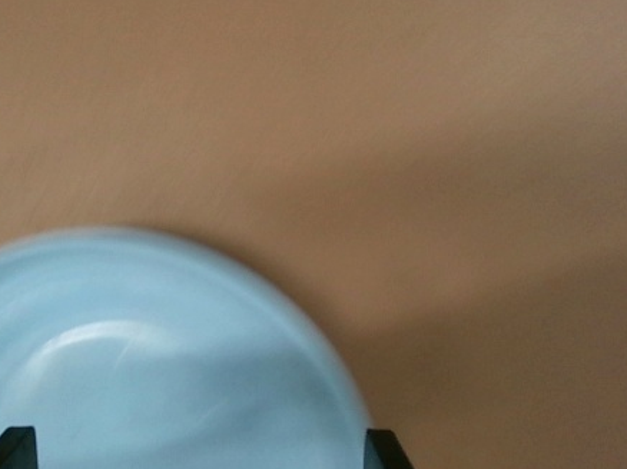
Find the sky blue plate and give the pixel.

x=118, y=375

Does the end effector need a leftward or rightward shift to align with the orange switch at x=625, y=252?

This photo doesn't show any orange switch.

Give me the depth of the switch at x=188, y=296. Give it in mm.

I can't find the switch in this picture.

